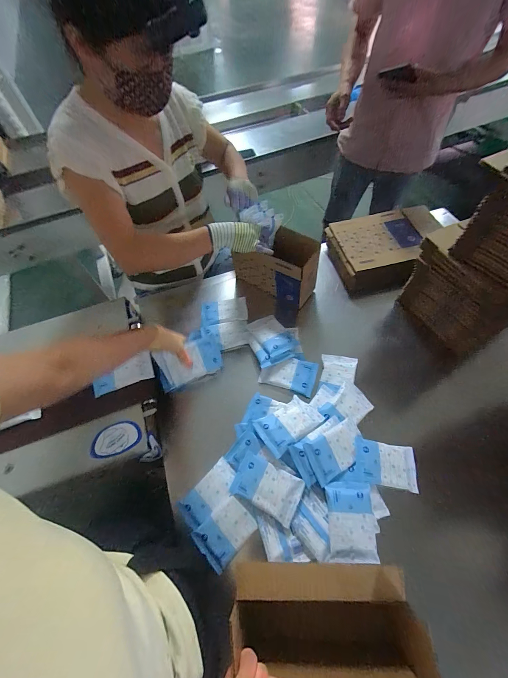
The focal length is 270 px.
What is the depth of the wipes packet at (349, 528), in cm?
51.5
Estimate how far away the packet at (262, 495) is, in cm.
55.4
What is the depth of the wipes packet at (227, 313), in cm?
80.7
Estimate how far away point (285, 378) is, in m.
0.680
